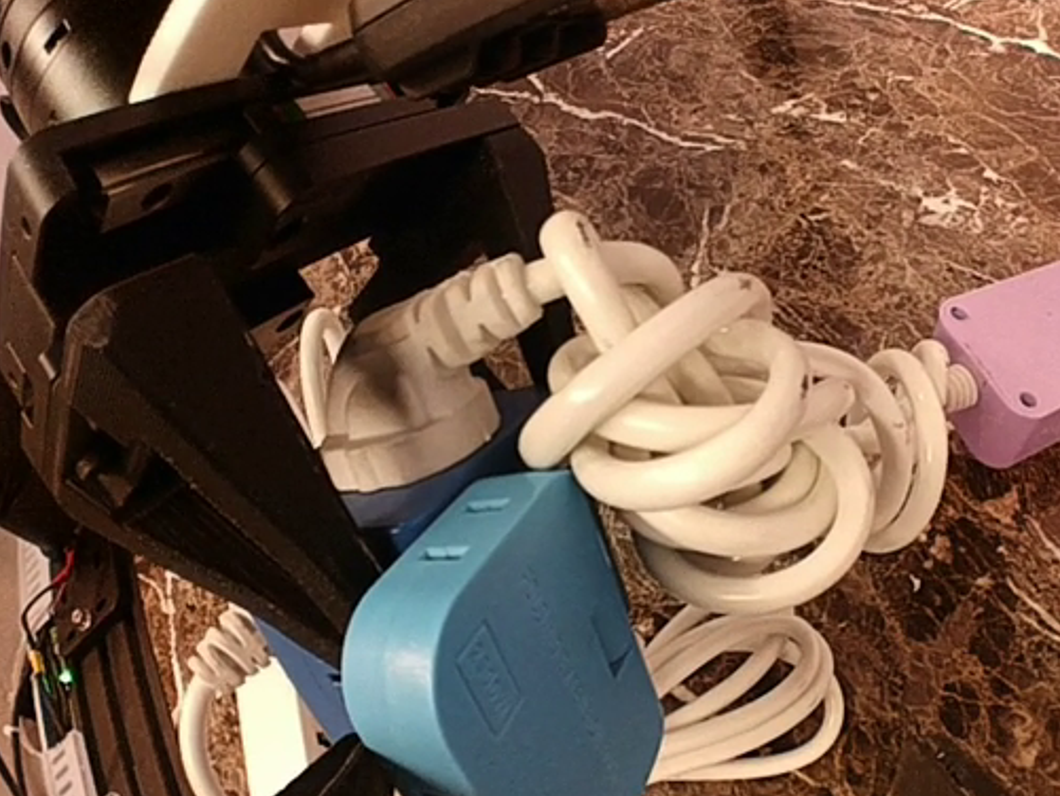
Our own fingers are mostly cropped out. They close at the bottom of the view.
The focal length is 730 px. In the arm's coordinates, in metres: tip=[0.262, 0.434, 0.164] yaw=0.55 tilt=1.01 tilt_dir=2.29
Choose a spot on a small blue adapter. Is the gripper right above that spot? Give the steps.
Small blue adapter: pixel (496, 676)
Where the gripper would land: (761, 794)
Offset right in the picture ≈ -0.014 m
Offset up in the picture ≈ 0.013 m
Picture right, in the arm's axes = (cos(yaw), sin(yaw)) = (cos(0.55), sin(0.55)) = (0.853, 0.523)
Picture up, in the arm's axes = (-sin(yaw), cos(yaw)) = (-0.523, 0.853)
Move = offset right * picture right + offset up * picture up = -0.014 * (0.853, 0.523) + 0.013 * (-0.523, 0.853) = (-0.019, 0.004) m
New position = tip + move = (0.262, 0.434) + (-0.019, 0.004) = (0.243, 0.438) m
Length of the move = sqrt((-0.019)^2 + 0.004^2) = 0.019 m
Lined up (within 0.02 m)? 0.019 < 0.02, so yes
